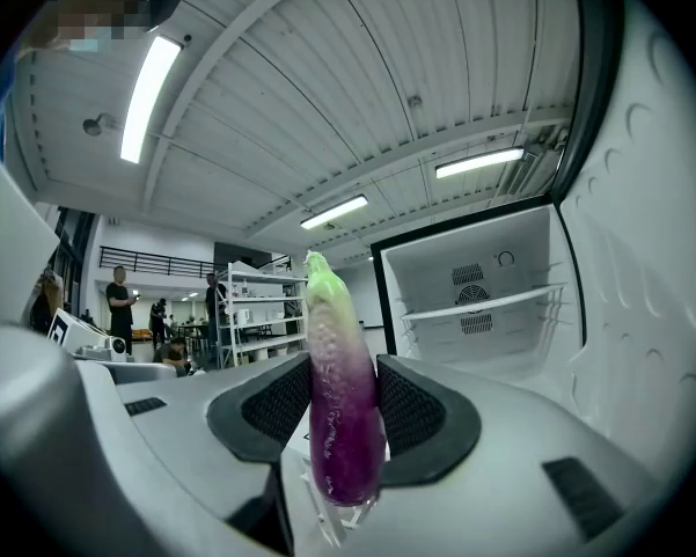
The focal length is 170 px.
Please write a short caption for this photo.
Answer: Gripper holding an eggplant by an open fridge
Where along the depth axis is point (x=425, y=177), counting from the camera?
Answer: 2.4 metres
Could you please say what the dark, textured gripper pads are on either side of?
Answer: A purple and green eggplant
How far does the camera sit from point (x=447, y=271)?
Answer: 0.5 metres
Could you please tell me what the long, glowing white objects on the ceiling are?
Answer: Ceiling lights
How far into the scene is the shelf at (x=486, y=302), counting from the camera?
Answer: 0.3 metres
